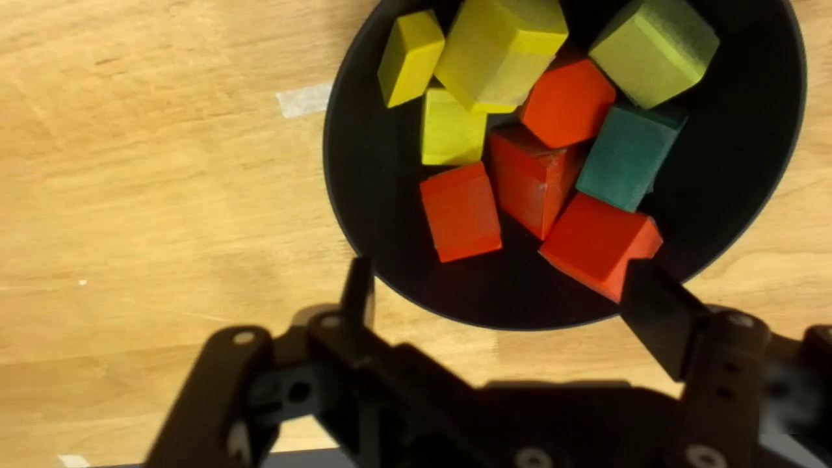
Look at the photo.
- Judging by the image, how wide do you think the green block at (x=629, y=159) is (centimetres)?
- about 2.8cm
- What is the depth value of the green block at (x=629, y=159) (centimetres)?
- about 20.0cm
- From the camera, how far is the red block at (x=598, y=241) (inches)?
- about 8.4in
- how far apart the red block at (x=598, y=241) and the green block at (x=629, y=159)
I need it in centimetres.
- about 3.8cm
